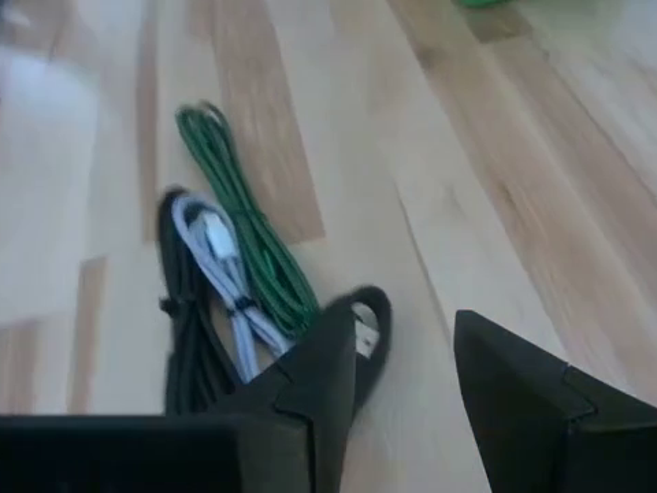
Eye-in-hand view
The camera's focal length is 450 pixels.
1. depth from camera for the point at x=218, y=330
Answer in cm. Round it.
21 cm
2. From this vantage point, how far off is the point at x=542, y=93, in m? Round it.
0.26 m
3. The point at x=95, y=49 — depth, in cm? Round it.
36 cm
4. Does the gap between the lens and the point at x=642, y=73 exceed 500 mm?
no
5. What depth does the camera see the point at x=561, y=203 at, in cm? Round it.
22 cm
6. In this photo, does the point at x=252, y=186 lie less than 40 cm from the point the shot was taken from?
yes
